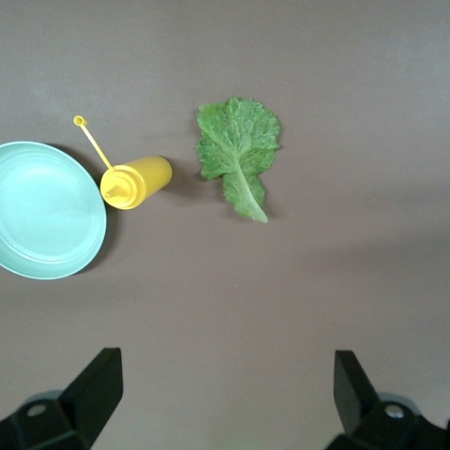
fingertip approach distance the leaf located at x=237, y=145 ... 0.341 m
